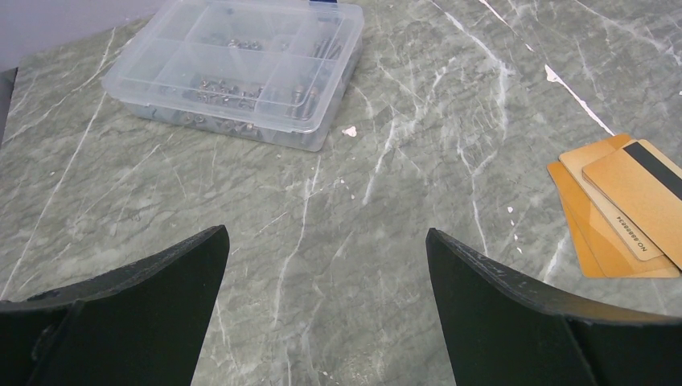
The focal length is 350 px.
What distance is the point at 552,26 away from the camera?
320 mm

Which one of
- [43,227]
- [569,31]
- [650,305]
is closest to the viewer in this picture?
[650,305]

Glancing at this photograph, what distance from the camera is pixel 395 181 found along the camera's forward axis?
0.264 m

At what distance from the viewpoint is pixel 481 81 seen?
30.0cm

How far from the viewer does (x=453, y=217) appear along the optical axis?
0.801 feet

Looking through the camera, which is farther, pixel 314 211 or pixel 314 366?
pixel 314 211

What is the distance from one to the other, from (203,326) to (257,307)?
0.111 meters

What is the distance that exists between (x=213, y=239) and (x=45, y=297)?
0.201 ft

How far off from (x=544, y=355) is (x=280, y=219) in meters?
0.215

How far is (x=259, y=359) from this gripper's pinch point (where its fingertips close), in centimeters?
11.8

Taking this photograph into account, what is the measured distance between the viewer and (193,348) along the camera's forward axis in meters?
0.117

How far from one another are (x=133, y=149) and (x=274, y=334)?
217mm

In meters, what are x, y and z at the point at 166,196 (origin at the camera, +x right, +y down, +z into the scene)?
(-0.143, 0.001, 0.285)

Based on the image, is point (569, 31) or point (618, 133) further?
point (569, 31)

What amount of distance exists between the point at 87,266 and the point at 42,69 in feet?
0.905

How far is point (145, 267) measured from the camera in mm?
96

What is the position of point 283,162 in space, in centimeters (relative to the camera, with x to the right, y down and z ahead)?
(-4.7, -2.7, 28.6)

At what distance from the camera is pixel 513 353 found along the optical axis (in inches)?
2.99

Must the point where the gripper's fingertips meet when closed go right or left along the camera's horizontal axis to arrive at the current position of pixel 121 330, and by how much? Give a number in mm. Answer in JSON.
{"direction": "left", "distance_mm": 44}

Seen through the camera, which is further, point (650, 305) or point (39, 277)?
point (39, 277)

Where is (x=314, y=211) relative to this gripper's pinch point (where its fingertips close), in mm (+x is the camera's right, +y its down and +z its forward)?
(-13, -5, 112)

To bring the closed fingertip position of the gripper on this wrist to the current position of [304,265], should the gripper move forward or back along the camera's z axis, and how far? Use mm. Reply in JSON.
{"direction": "forward", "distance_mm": 92}

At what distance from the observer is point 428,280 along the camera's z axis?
226 mm

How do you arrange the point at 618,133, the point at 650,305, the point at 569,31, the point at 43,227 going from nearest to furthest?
the point at 650,305
the point at 618,133
the point at 43,227
the point at 569,31

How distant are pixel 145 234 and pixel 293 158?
5.14 inches

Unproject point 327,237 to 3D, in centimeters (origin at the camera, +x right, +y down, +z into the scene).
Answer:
(-0.9, 3.0, 24.9)

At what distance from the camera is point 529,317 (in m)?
0.070
